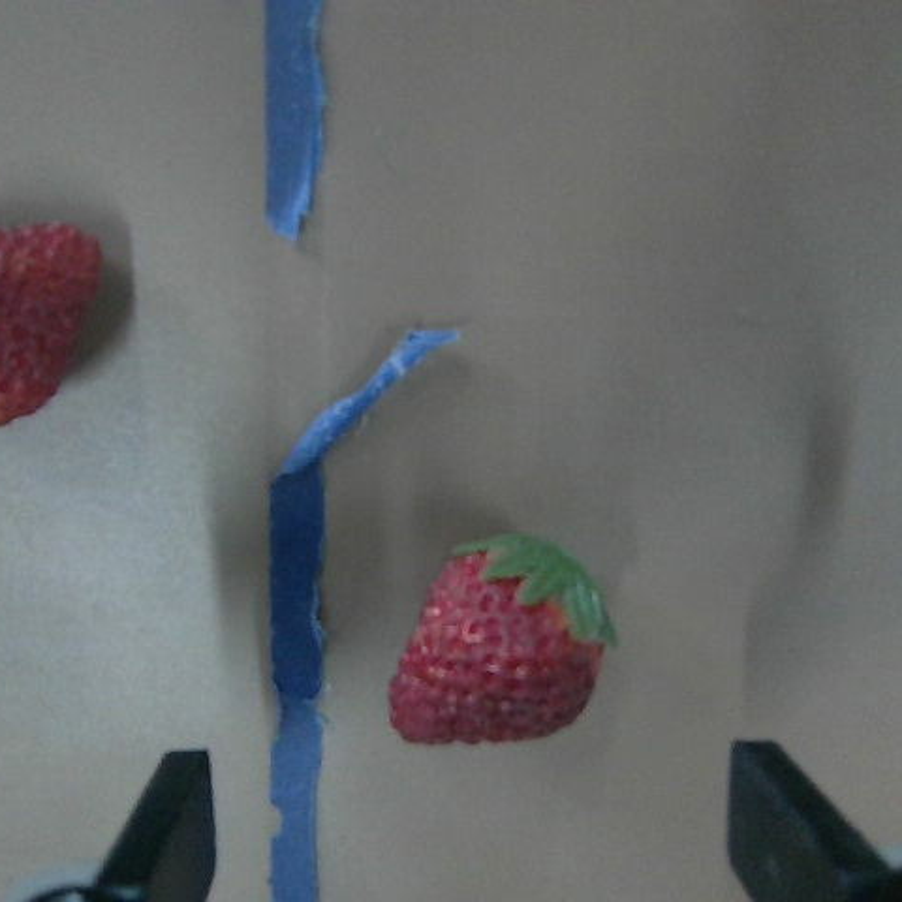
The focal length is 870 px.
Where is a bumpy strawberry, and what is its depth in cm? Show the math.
Pixel: (498, 666)
Endpoints: (469, 741), (552, 546)
Size in the image = sqrt((552 - 469)^2 + (741 - 546)^2) = 212 px
Actual size: about 3.4 cm
Distance = focal length * actual size / size in the image = 870 * 3.4 / 212 = 14.0 cm
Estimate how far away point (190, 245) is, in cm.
14.4
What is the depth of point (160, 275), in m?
0.146
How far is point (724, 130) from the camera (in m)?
0.141
